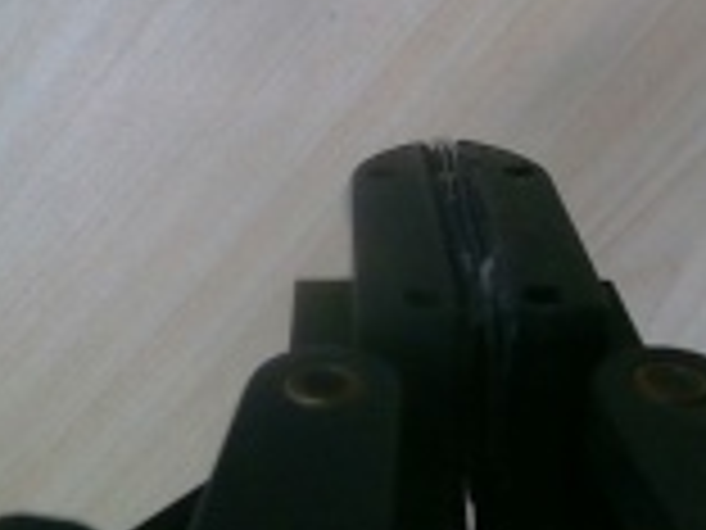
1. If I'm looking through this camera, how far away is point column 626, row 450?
It's about 6.8 cm away.
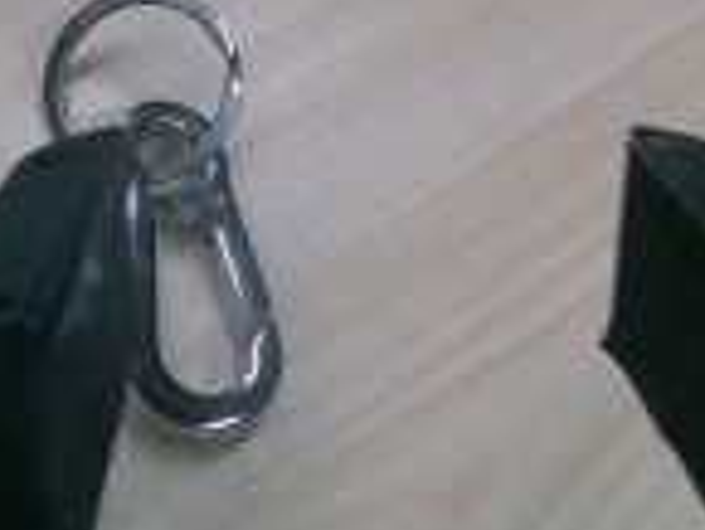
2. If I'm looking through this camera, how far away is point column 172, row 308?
It's about 14.8 cm away.
